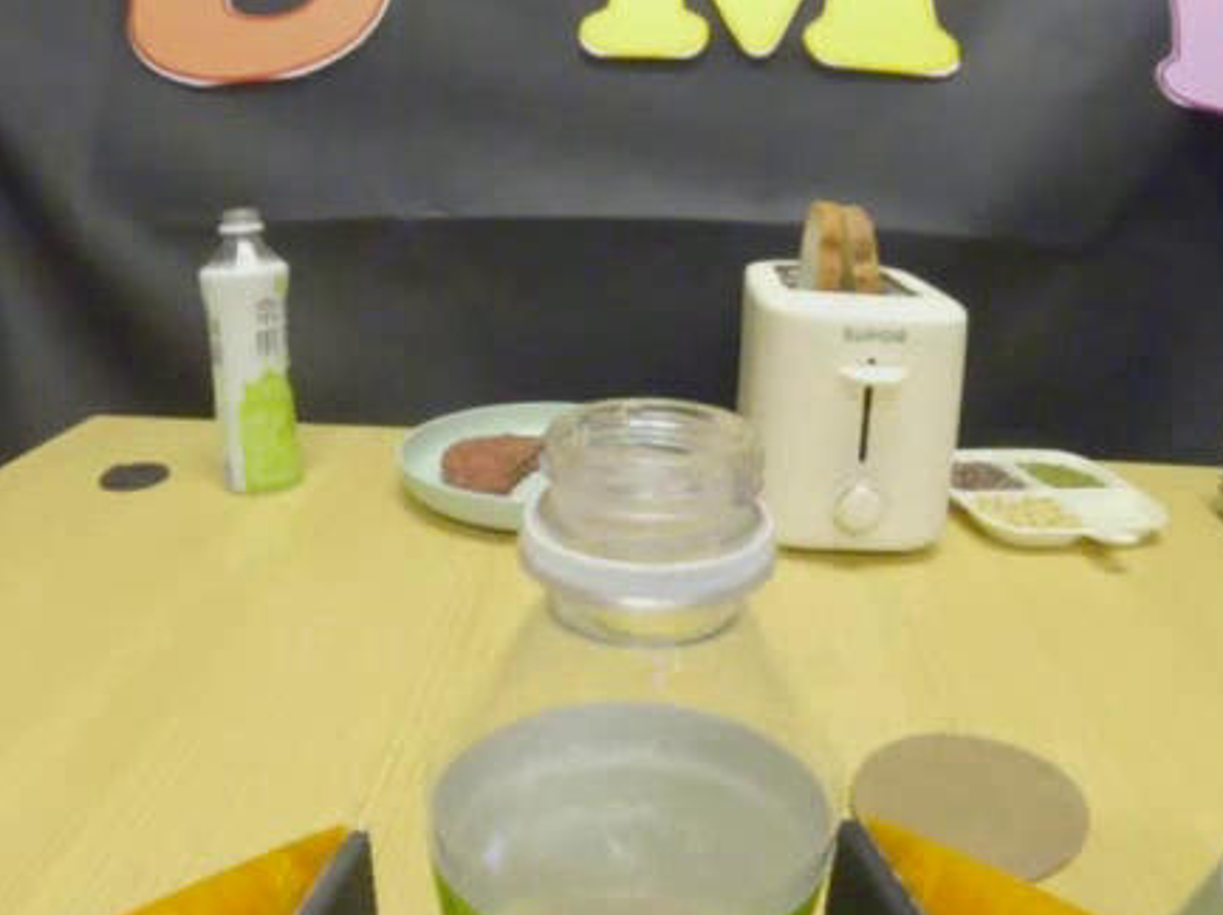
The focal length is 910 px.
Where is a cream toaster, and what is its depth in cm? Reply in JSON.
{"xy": [854, 399], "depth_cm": 47.5}
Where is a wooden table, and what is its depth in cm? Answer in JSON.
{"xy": [49, 724], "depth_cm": 30.6}
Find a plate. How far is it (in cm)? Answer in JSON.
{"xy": [442, 495], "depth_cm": 54.6}
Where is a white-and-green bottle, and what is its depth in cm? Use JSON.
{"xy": [247, 357], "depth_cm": 54.9}
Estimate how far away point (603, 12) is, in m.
0.696
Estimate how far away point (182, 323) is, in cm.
75.2
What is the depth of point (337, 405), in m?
0.790
